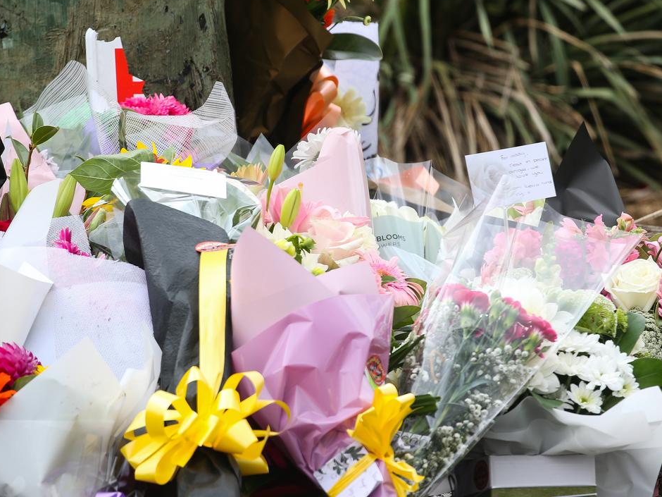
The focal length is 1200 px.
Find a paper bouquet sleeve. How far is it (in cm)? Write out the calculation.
Location: (176, 323)
Endpoints: (157, 204), (203, 494)
Span in the image = sqrt((203 - 157)^2 + (494 - 204)^2) = 294 px
True span ≈ 36.9 cm
Distance = focal length * true span / span in the image = 1200 * 36.9 / 294 = 150.6 cm
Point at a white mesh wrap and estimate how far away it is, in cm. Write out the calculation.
Location: (146, 130)
Endpoints: (38, 99), (236, 137)
Span in the image = sqrt((236 - 38)^2 + (137 - 99)^2) = 202 px
True span ≈ 31.7 cm
Distance = focal length * true span / span in the image = 1200 * 31.7 / 202 = 188.3 cm
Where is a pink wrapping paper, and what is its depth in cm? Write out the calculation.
Location: (320, 371)
Endpoints: (288, 451), (353, 295)
Span in the image = sqrt((353 - 288)^2 + (451 - 295)^2) = 169 px
True span ≈ 20.1 cm
Distance = focal length * true span / span in the image = 1200 * 20.1 / 169 = 142.7 cm
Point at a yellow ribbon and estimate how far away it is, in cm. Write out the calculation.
Location: (213, 407)
Endpoints: (164, 483), (225, 249)
Span in the image = sqrt((225 - 164)^2 + (483 - 249)^2) = 242 px
True span ≈ 27.8 cm
Distance = focal length * true span / span in the image = 1200 * 27.8 / 242 = 137.9 cm
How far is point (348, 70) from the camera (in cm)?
253.7
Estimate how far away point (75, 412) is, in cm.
136.7
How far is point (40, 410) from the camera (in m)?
1.358
